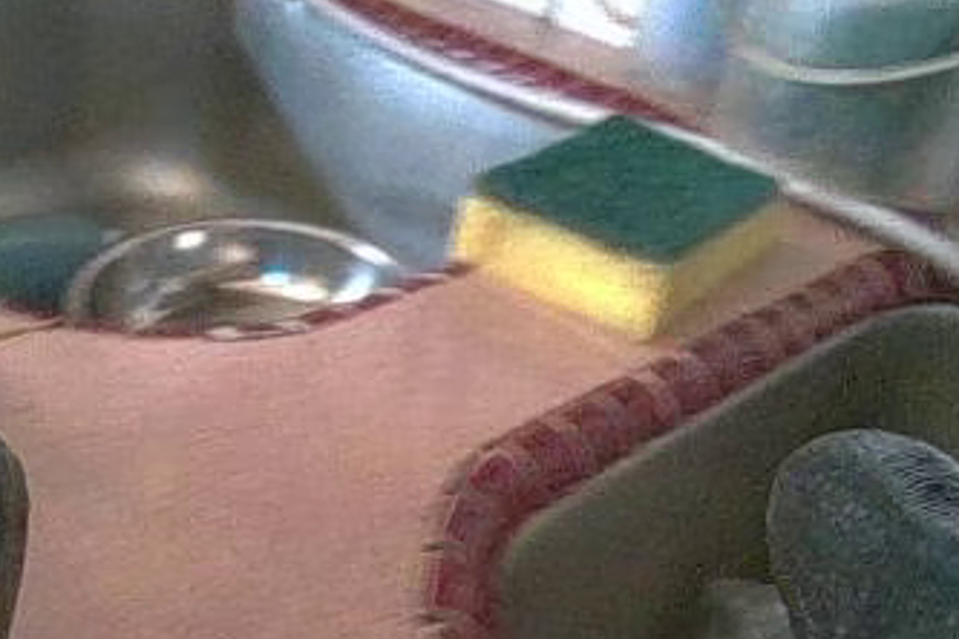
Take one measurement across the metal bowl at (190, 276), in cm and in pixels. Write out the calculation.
Actual span ≈ 13.5 cm
Opposite edges: (72, 281), (400, 268)
Span in pixels = √((400 - 72)² + (281 - 268)²) = 328 px
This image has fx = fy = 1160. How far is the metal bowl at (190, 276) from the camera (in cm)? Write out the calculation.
Depth = focal length · actual span / span in pixels = 1160 · 13.5 / 328 = 47.7 cm
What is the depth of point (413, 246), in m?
0.603
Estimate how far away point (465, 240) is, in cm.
35.1
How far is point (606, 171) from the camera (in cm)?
35.7
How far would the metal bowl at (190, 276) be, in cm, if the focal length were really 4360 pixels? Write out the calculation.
Depth = focal length · actual span / span in pixels = 4360 · 13.5 / 328 = 179.5 cm
